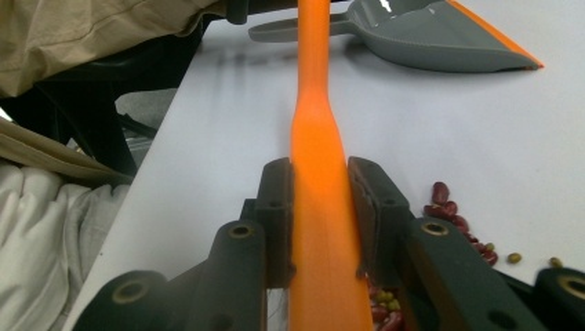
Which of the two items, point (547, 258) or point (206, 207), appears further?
point (206, 207)

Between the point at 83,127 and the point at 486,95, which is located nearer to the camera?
the point at 486,95

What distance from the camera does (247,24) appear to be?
17.06 inches

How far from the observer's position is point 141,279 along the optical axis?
60 mm

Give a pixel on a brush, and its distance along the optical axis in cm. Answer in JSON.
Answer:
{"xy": [318, 124], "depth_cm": 10.9}

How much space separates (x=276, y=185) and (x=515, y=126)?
20.2 centimetres

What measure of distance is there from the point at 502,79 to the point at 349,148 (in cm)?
15.1

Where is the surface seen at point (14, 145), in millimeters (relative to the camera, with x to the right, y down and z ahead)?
(-299, -21, 321)

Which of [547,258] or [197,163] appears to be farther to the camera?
[197,163]

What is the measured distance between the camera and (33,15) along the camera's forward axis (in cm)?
31.2

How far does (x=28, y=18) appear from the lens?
319mm

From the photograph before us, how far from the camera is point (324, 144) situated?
104 millimetres

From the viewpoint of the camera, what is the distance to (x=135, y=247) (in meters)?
0.182

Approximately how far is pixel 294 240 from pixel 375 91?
212mm

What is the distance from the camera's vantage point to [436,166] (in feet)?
0.628

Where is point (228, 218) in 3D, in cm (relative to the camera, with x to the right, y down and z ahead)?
(-4.0, 3.4, 18.7)

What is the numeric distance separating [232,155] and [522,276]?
7.39 inches

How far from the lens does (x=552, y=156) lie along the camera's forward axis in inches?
7.20
